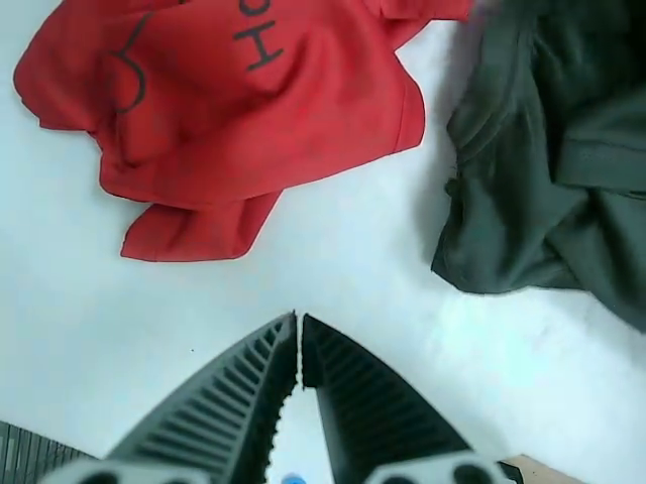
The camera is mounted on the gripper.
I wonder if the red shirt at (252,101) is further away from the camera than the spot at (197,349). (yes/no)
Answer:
no
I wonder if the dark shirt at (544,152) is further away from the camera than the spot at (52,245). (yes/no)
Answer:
no
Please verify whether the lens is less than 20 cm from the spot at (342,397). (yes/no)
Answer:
yes
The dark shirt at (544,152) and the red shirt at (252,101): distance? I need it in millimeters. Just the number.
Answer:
129
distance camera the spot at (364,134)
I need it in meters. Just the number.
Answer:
0.200
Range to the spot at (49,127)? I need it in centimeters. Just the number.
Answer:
23.8
